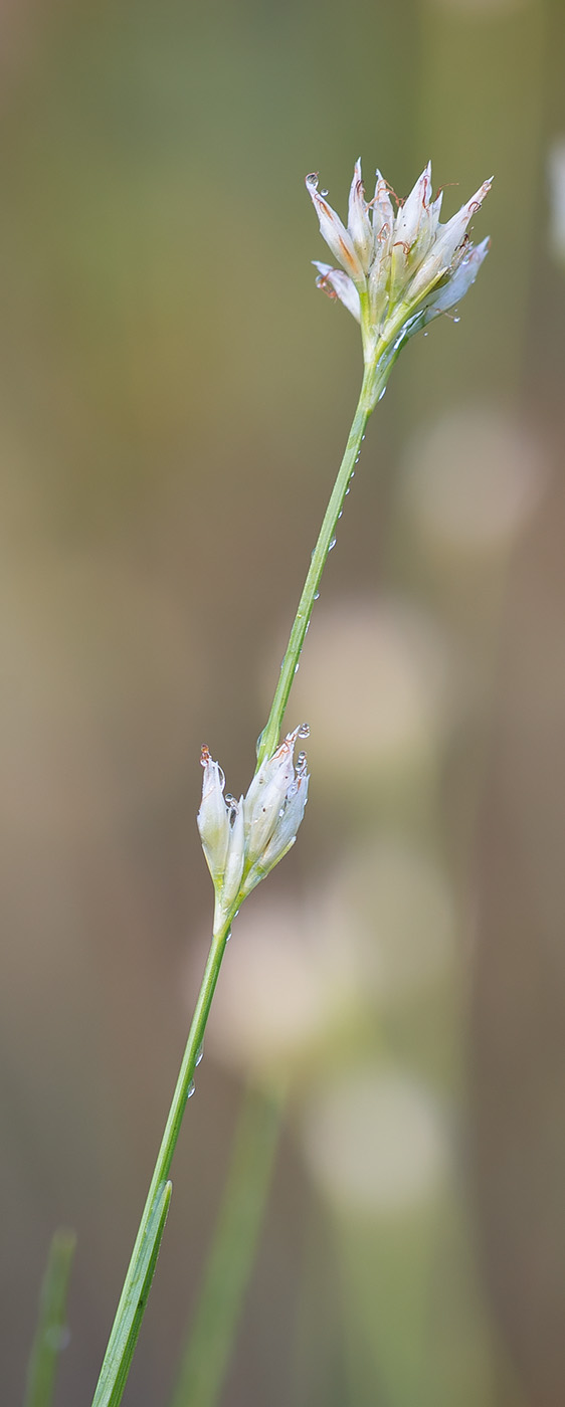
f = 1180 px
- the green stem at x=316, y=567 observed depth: 4.4 cm
